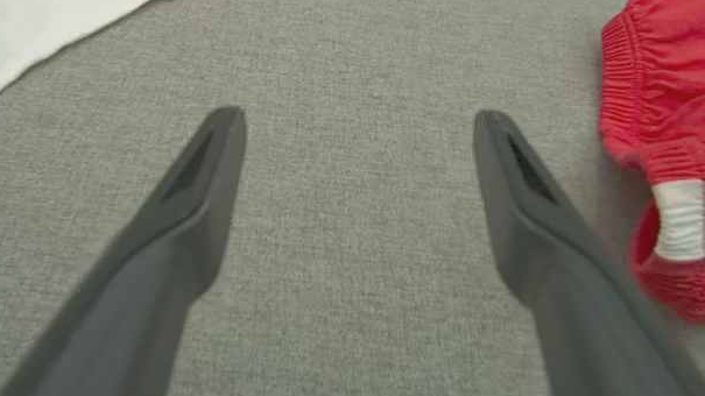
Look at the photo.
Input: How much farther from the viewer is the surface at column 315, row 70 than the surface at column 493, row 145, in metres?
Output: by 0.162m
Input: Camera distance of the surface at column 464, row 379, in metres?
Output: Roughly 0.189m.
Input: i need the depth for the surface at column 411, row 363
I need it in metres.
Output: The camera is 0.189m from the surface at column 411, row 363.
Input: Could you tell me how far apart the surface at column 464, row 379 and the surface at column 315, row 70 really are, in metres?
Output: roughly 0.141m
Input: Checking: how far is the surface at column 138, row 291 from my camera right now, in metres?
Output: That's 0.073m.
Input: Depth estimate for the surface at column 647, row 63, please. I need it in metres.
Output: It's about 0.266m away.
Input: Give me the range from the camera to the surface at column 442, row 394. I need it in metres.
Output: About 0.186m from the camera.
